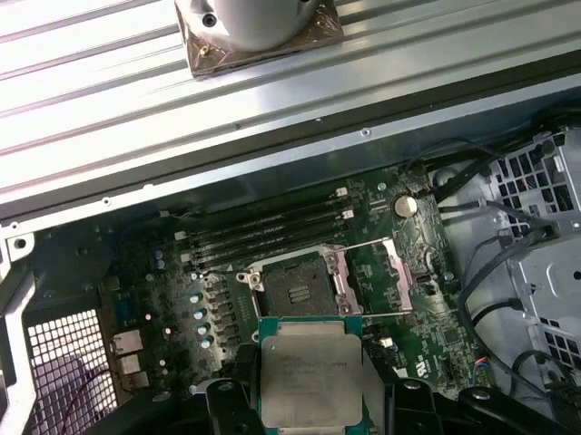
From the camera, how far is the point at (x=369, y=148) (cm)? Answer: About 25 cm.
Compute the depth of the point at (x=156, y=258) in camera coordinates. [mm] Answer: About 325 mm.
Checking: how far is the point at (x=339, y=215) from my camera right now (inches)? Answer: About 13 in.
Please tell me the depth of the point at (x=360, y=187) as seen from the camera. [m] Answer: About 0.33 m.
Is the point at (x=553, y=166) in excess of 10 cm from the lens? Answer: Yes.
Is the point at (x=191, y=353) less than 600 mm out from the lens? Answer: Yes.
